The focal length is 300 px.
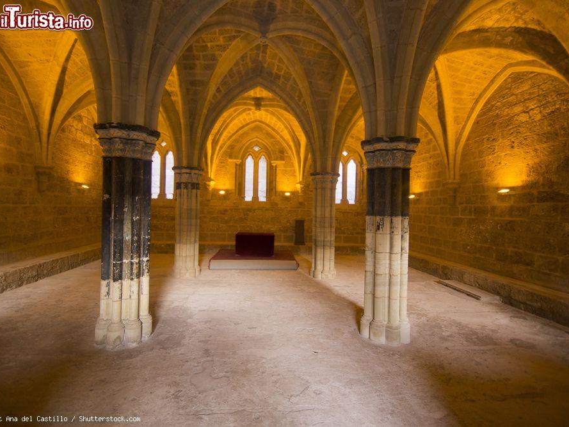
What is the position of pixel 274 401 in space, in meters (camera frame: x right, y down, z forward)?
(-0.10, 1.97, 3.15)

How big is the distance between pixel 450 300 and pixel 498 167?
3.70 meters

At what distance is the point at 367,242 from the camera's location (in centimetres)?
484

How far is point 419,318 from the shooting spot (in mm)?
5594

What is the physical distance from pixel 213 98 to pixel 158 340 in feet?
22.2

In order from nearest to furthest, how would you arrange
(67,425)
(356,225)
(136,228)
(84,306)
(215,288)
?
1. (67,425)
2. (136,228)
3. (84,306)
4. (215,288)
5. (356,225)

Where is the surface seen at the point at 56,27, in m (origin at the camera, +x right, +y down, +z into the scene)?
(-3.29, -2.68, 4.28)

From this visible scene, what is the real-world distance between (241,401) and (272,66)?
828 cm

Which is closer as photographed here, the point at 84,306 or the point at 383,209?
the point at 383,209

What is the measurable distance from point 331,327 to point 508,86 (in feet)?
23.7

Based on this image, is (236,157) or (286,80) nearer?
(286,80)

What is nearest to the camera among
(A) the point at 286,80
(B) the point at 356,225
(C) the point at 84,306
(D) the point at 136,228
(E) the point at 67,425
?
(E) the point at 67,425

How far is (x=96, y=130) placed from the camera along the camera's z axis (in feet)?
14.2

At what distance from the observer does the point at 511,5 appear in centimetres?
551

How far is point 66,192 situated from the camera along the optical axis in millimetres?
9673

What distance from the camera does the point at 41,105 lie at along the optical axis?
8039mm

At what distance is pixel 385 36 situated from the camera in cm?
452

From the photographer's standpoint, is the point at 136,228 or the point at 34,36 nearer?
the point at 136,228

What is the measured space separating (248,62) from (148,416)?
8.37 metres

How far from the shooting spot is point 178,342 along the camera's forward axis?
438 cm

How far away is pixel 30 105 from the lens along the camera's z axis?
25.6ft

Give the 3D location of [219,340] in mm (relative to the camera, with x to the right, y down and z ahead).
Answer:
(-977, 1896, 4463)

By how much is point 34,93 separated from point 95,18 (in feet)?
17.4
